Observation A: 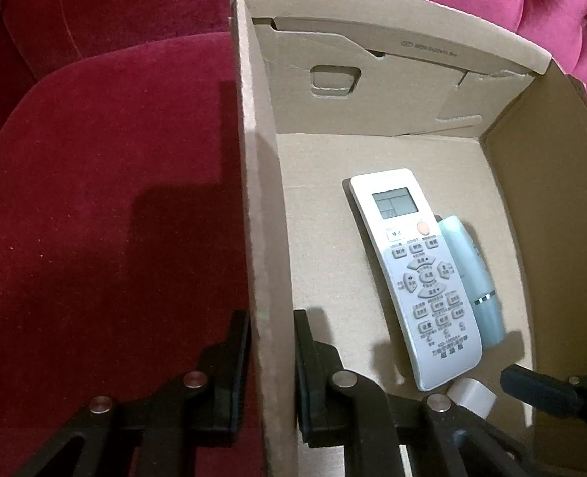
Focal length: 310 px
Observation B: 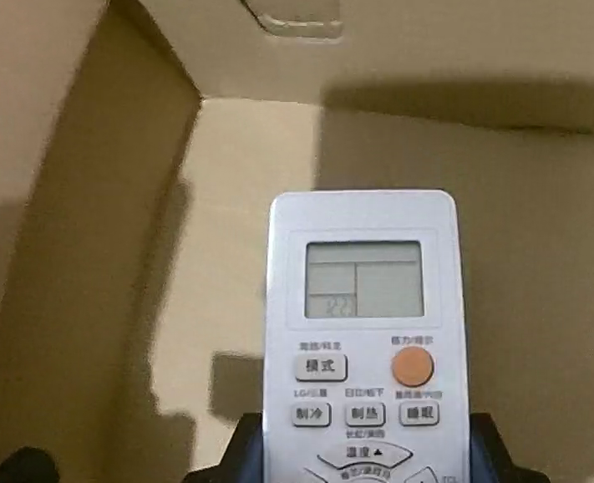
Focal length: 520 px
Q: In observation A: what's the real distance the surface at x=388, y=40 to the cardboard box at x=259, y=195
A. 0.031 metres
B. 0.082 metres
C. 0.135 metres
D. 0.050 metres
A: C
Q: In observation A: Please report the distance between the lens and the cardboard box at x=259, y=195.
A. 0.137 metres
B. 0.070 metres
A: B
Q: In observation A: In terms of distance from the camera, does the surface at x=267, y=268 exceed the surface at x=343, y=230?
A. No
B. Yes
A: A
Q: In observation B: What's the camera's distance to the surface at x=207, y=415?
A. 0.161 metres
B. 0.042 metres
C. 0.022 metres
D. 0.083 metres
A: A
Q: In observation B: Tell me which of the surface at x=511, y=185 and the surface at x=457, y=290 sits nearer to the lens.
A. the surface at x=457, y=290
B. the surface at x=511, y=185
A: A
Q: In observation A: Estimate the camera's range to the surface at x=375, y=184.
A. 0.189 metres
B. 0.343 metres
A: A
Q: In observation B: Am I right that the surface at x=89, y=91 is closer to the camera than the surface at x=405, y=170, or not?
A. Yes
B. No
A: A
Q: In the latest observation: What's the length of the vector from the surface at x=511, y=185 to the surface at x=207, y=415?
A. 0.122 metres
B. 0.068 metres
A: A
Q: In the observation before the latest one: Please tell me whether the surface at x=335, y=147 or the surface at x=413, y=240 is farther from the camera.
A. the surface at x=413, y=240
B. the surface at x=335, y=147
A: B
